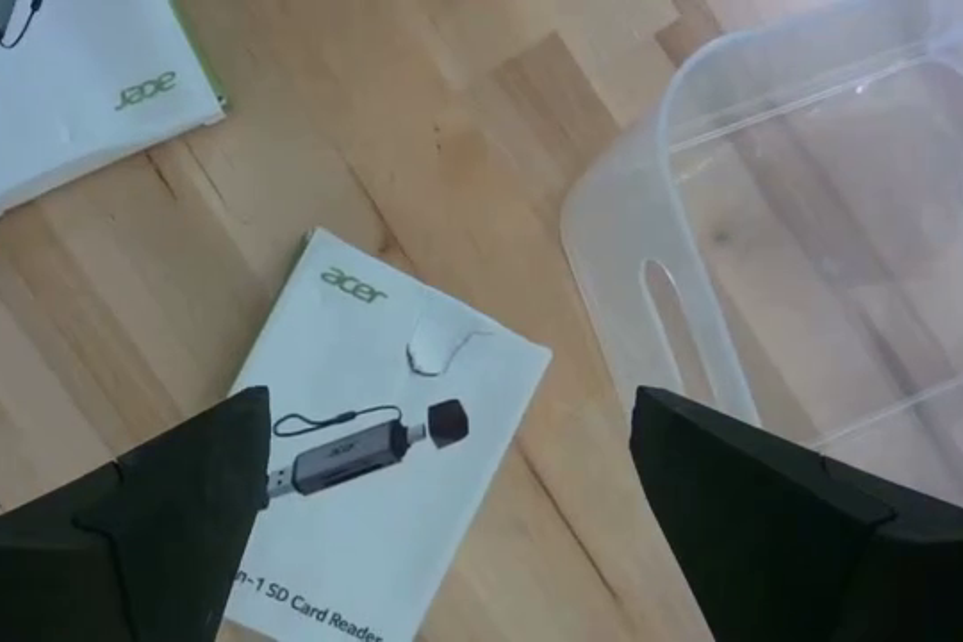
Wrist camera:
[request] sideways move needed to align with the white box located at (x=100, y=90)? Roughly is fine. Write numbers in words.
[reply] One hundred three millimetres to the left
[request] Looking down the gripper's axis, how far ahead of the tips is the white box located at (x=100, y=90)? Roughly is fine. Write numbers in words.
[reply] Ninety millimetres
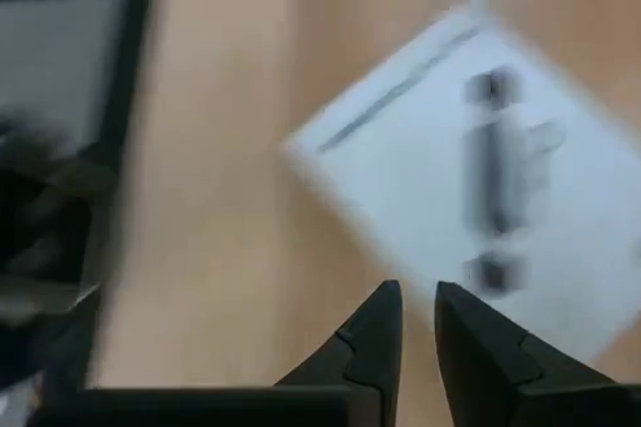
[request] sideways move needed to align with the white card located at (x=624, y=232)? Roughly is fine. Write numbers in words.
[reply] Sixty-eight millimetres to the right
[request] Looking down the gripper's axis, how far ahead of the tips is the white card? Roughly is fine. Write numbers in words.
[reply] Thirty-three millimetres
